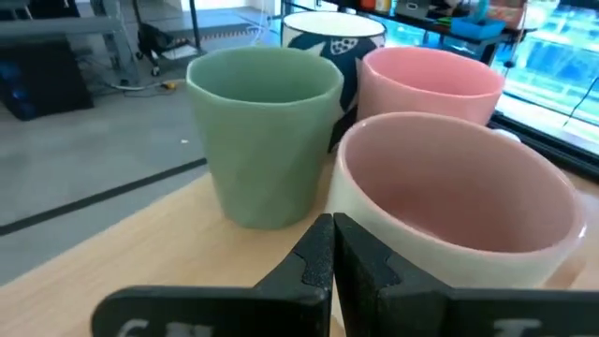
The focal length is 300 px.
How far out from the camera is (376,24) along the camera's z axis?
0.762ft

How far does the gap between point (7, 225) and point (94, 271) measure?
1693 mm

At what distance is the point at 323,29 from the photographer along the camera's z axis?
0.21 m

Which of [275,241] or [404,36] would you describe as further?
[404,36]

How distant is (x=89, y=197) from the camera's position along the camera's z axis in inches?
59.99

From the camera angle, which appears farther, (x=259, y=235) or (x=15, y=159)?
(x=15, y=159)

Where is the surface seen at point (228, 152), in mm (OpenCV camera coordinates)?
(-40, -11, 164)

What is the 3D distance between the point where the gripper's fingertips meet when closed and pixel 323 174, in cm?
15.3

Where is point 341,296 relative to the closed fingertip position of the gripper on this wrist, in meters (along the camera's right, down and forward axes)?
(0.001, 0.018, -0.020)

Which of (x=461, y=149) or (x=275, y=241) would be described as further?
(x=275, y=241)

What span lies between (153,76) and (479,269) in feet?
10.13

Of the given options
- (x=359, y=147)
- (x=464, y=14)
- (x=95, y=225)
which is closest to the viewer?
(x=359, y=147)

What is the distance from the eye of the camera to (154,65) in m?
2.72

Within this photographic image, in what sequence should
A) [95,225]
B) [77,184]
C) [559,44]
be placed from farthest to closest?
1. [559,44]
2. [77,184]
3. [95,225]

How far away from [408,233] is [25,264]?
1.65 m

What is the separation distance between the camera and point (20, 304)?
0.538 feet

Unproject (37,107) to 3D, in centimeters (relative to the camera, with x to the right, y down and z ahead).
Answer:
(-178.5, -43.5, 202.3)

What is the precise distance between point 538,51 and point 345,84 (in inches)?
134.58

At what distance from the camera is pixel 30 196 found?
1.50m

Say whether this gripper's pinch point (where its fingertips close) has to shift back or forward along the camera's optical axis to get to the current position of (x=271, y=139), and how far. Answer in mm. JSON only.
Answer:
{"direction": "forward", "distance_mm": 44}

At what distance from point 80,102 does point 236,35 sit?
2.15m

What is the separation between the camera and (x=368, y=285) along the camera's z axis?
0.211ft

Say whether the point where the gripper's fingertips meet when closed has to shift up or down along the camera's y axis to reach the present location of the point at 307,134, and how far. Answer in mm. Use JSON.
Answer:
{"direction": "up", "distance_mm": 39}

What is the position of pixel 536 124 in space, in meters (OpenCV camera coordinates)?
(0.520, -0.106, 0.665)

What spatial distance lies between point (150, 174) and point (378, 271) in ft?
6.13

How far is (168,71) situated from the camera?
9.226ft

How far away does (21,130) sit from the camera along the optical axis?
1918mm
